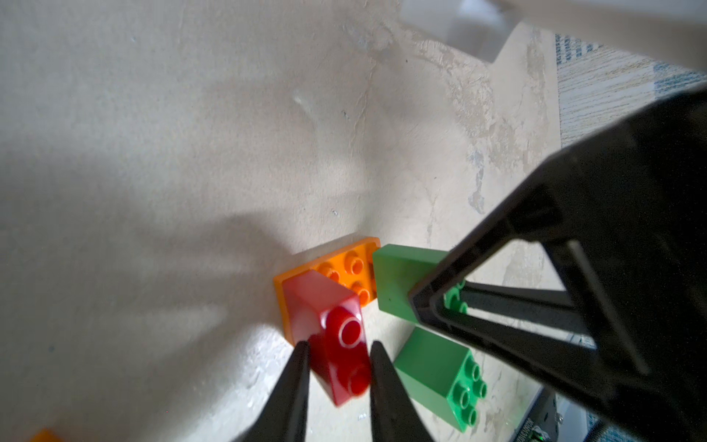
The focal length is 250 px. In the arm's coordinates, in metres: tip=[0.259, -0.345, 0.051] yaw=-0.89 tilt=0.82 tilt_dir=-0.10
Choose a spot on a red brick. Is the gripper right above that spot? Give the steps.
Red brick: at (329, 325)
Where the gripper would land: (342, 354)
Error right in the image ≈ -0.012 m
Error up in the image ≈ 0.015 m
Image right, in the arm's axes = (cos(yaw), sin(yaw)) = (cos(-0.89), sin(-0.89)) = (0.629, -0.777)
Image up, in the arm's axes = (-sin(yaw), cos(yaw)) = (0.777, 0.629)
Move = error right × image right + error up × image up = -0.012 × (0.629, -0.777) + 0.015 × (0.777, 0.629) = (0.004, 0.019) m
Target = tip + move = (0.259, -0.345) + (0.004, 0.019) = (0.263, -0.326) m
Distance to move = √(0.004² + 0.019²) = 0.019 m
Lined up (within 0.02 m)? 0.019 < 0.02, so yes
